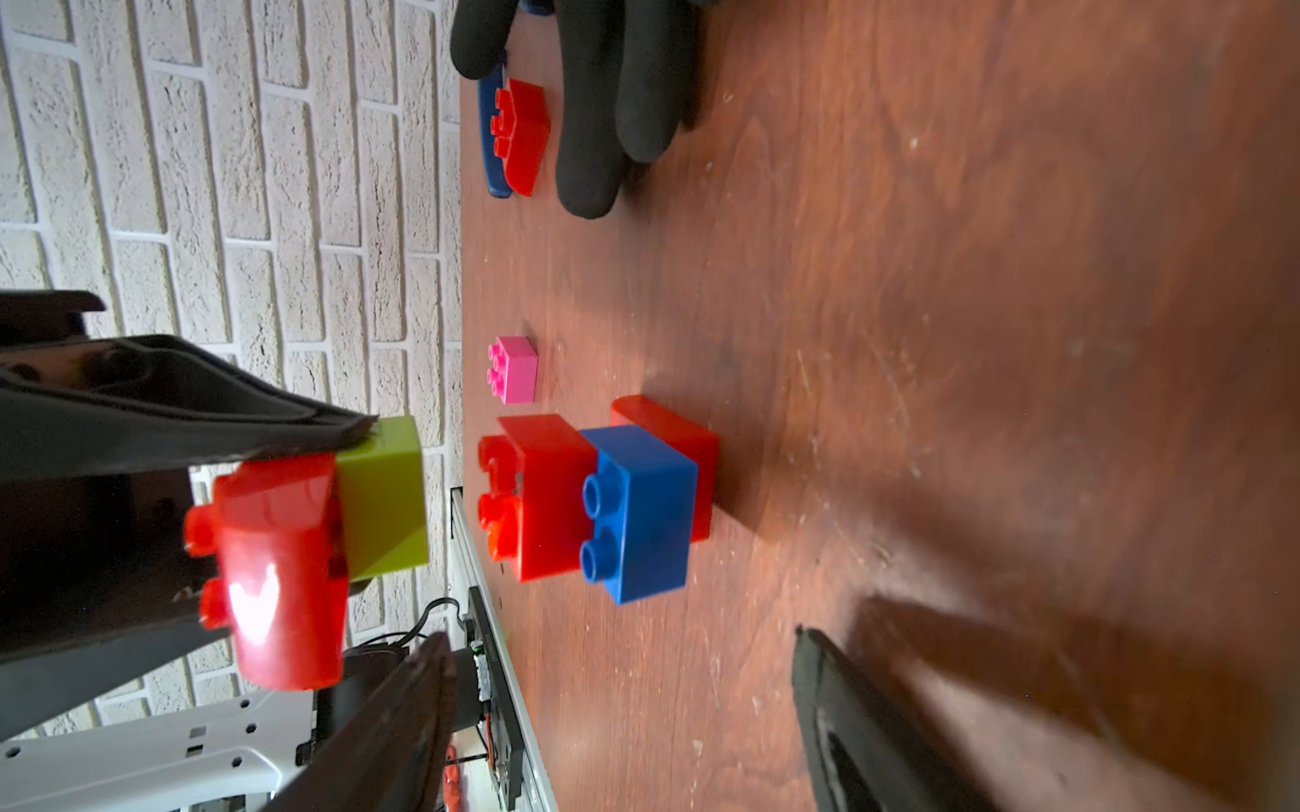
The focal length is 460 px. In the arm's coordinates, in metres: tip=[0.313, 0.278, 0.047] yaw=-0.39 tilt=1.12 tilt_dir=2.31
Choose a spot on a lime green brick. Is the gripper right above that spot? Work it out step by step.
Lime green brick: pixel (384, 492)
Spot straight below the gripper: (765, 613)
Gap right in the picture ≈ -0.051 m
Gap up in the picture ≈ 0.025 m
Picture right, in the arm's axes = (cos(yaw), sin(yaw)) = (cos(-0.39), sin(-0.39)) = (0.925, -0.380)
Picture up, in the arm's axes = (-sin(yaw), cos(yaw)) = (0.380, 0.925)
Move = gap right * picture right + gap up * picture up = -0.051 * (0.925, -0.380) + 0.025 * (0.380, 0.925) = (-0.038, 0.043) m
Target = tip + move = (0.313, 0.278) + (-0.038, 0.043) = (0.275, 0.321) m
Length of the move = sqrt((-0.038)^2 + 0.043^2) = 0.057 m
Lined up (within 0.02 m)? 0.057 >= 0.02, so no
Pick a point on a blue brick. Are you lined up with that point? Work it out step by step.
Blue brick: pixel (639, 513)
Spot straight below the gripper: (765, 613)
Gap right in the picture ≈ -0.008 m
Gap up in the picture ≈ 0.026 m
Picture right, in the arm's axes = (cos(yaw), sin(yaw)) = (cos(-0.39), sin(-0.39)) = (0.925, -0.380)
Picture up, in the arm's axes = (-sin(yaw), cos(yaw)) = (0.380, 0.925)
Move = gap right * picture right + gap up * picture up = -0.008 * (0.925, -0.380) + 0.026 * (0.380, 0.925) = (0.002, 0.027) m
Target = tip + move = (0.313, 0.278) + (0.002, 0.027) = (0.315, 0.305) m
Length of the move = sqrt(0.002^2 + 0.027^2) = 0.027 m
Lined up (within 0.02 m)? 0.027 >= 0.02, so no
